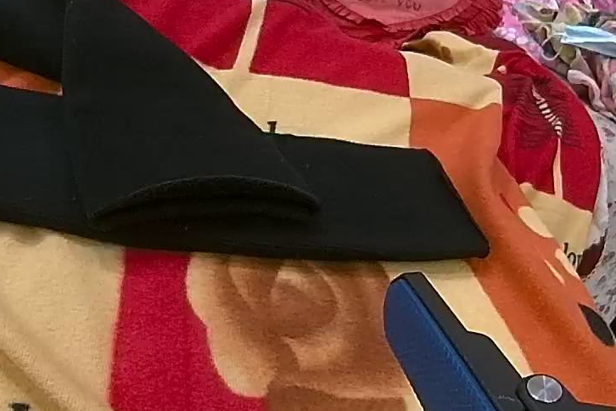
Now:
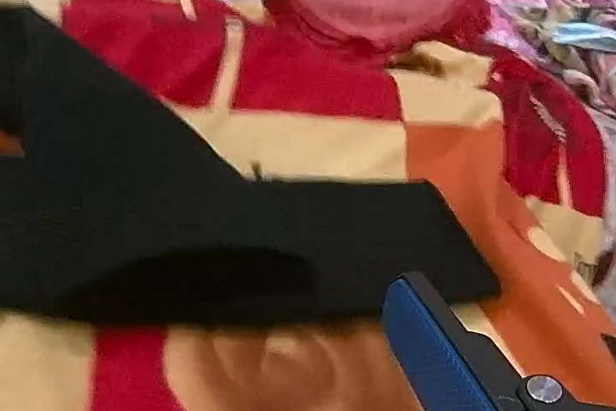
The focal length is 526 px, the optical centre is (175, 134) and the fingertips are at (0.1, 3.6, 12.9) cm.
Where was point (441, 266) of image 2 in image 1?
[437, 228]
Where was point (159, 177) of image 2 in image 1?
[185, 122]
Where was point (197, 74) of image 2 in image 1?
[221, 36]
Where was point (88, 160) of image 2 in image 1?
[122, 101]
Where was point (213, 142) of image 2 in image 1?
[234, 97]
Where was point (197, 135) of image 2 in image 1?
[220, 90]
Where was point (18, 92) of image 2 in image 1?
[55, 39]
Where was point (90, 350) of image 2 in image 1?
[119, 266]
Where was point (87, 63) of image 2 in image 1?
[120, 17]
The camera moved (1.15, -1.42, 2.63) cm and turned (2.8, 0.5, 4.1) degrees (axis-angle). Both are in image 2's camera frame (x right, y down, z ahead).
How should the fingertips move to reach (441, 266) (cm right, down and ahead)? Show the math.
Match in image 1: (437, 228)
Lens distortion: too large to triangulate
Depth ≈ 22.7 cm
Right of the camera ≈ 13.0 cm
Down from the camera ≈ 6.4 cm
Offset = (right, down, depth) − fingertips = (13.0, 6.4, 22.7) − (0.1, 3.6, 12.9) = (12.9, 2.8, 9.8) cm
Would the fingertips close on that exact spot? no
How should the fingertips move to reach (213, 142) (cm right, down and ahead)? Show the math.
Match in image 1: (234, 97)
Lens distortion: small
Without the rotation = (234, 97) rotated by (-2.8, -0.5, -4.1) degrees = (227, 119)
Disparity in y = 119 − 142 = -23 px
Pixels from centre = 119 − 134 = -15 px
Depth = (focal length × move down − pixels from centre × move ahead) ÷ disparity = (526 × (-1.42) − (-15) × 2.63) ÷ (-23) = (-746.92 − (-39.45)) ÷ (-23) = -707.47 ÷ (-23) = 30.8 cm
Right of the camera = (x − centre x) × depth ÷ focal length = (213 − 175) × 30.8 ÷ 526 = 2.2 cm
Down from the camera = (y − centre y) × depth ÷ focal length = (142 − 134) × 30.8 ÷ 526 = 0.5 cm
Offset = (right, down, depth) − fingertips = (2.2, 0.5, 30.8) − (0.1, 3.6, 12.9) = (2.1, -3.1, 17.9) cm
Would the fingertips close on that exact spot? no
